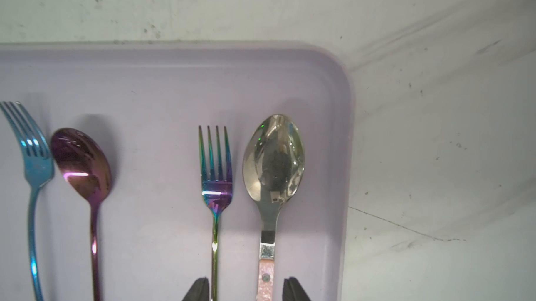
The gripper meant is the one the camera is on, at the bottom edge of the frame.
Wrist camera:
With respect to the gripper tips, the lateral displacement of the lavender tray at column 155, row 76 is 0.067 m left.
Looking through the wrist camera, the vertical separation between the gripper's forward line and the lavender tray at column 155, row 76 is 0.085 m up.
Counting only the direction the gripper points, the lavender tray at column 155, row 76 is ahead of the jaw tips by 0.091 m.
